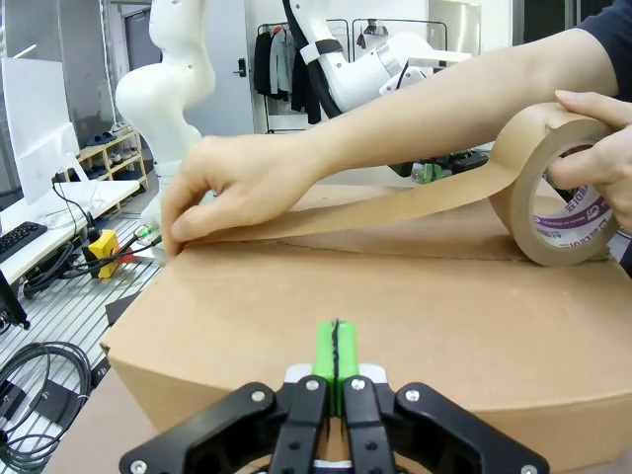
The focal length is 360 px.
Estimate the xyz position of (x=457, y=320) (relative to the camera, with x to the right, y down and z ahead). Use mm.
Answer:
(77, 41, 179)

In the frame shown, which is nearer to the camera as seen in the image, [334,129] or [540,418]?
[540,418]

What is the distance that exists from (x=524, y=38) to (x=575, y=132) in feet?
13.30

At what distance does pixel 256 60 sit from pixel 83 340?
349.0 centimetres

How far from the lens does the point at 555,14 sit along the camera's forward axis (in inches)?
103.39

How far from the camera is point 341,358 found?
134 millimetres

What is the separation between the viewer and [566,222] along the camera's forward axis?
226mm

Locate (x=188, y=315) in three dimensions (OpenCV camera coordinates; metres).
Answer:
(-0.074, 0.041, 0.192)

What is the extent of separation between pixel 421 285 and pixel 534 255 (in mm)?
89

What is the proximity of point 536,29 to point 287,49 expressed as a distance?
2.75 meters

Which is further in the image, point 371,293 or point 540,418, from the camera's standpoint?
point 371,293

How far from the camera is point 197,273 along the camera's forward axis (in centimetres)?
22.8

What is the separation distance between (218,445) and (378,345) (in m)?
0.10

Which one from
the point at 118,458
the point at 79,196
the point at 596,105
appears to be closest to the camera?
the point at 596,105

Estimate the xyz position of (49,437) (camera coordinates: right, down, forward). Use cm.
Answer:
(-36.0, 26.1, 32.5)

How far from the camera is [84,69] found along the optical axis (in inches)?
98.69

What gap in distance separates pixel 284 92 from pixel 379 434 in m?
3.88

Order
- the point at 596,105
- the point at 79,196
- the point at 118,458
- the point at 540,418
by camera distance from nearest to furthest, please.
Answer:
the point at 540,418, the point at 596,105, the point at 118,458, the point at 79,196

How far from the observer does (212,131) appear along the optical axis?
369.7cm

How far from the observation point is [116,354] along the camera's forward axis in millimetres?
163

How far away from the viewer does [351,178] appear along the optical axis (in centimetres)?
67.4

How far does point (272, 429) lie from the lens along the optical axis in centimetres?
10.3

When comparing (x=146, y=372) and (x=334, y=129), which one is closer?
(x=146, y=372)
